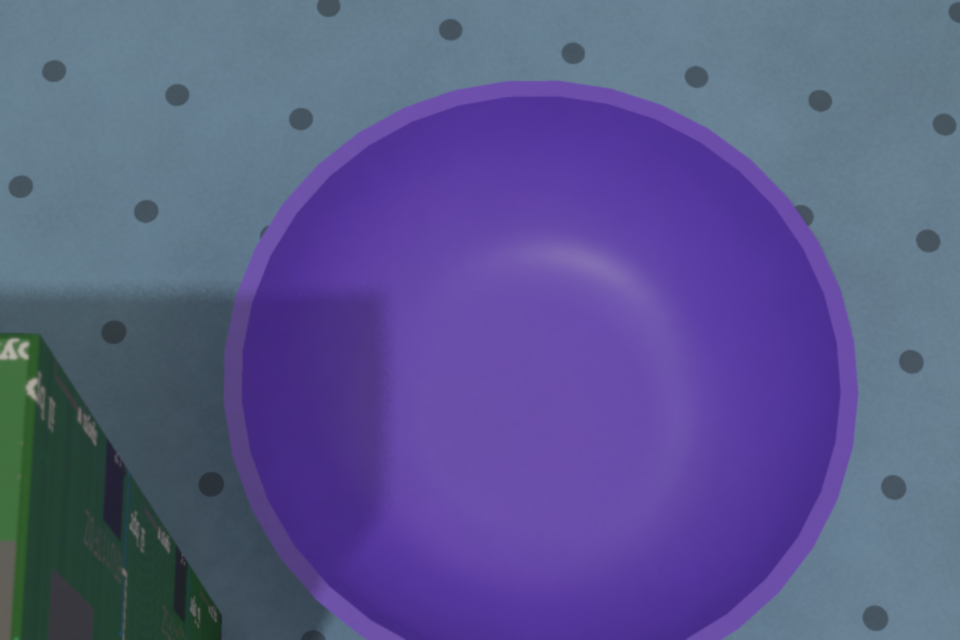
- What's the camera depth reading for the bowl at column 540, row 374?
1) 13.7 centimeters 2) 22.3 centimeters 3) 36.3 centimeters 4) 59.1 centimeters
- 3)
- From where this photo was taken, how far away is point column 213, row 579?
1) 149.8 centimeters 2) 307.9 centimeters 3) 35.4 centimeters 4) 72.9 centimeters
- 3)
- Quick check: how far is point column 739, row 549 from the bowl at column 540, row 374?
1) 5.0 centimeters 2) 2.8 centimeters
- 1)
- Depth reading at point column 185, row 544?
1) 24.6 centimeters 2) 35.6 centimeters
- 2)
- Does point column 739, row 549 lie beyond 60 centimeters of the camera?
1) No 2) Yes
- 1)
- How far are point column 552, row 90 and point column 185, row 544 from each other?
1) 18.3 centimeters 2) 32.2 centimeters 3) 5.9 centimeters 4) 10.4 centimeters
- 4)
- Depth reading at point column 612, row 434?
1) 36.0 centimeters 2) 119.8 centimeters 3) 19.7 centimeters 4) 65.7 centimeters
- 1)
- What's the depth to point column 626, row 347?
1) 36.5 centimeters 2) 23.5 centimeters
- 1)
